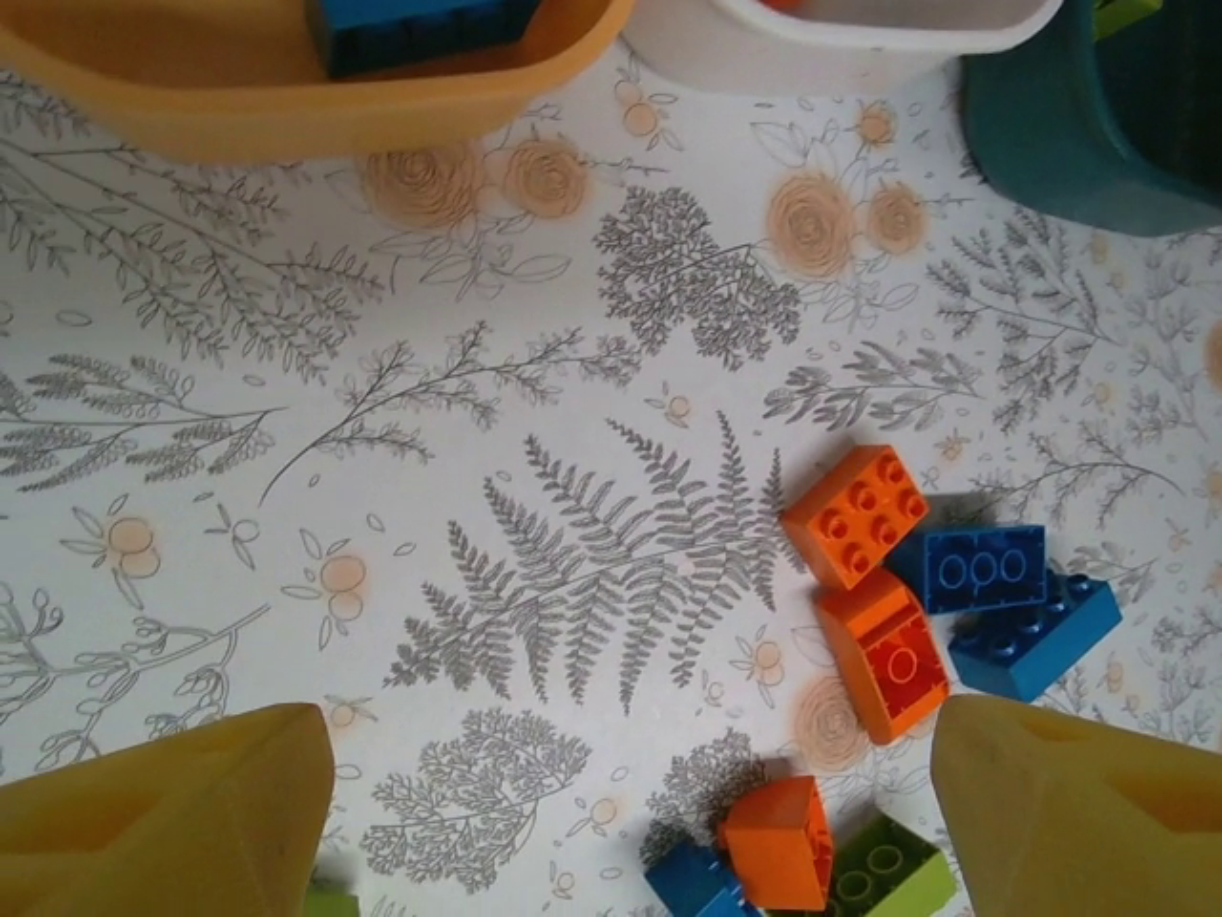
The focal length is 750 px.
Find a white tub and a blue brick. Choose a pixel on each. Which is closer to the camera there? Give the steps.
White tub: pixel (718, 46), depth ≈ 22.9 cm
Blue brick: pixel (1016, 650), depth ≈ 29.0 cm
Depths: 22.9 < 29.0
Answer: white tub
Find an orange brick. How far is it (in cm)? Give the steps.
Location: (867, 505)
Edges: (806, 560), (906, 471)
Apparent size = √((906 - 806)² + (560 - 471)²) = 134 px
True size ≈ 5.0 cm
Distance = focal length · true size / apparent size = 750 · 5.0 / 134 = 28.0 cm
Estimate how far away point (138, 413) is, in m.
0.207
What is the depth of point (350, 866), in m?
0.228
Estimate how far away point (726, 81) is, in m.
0.257
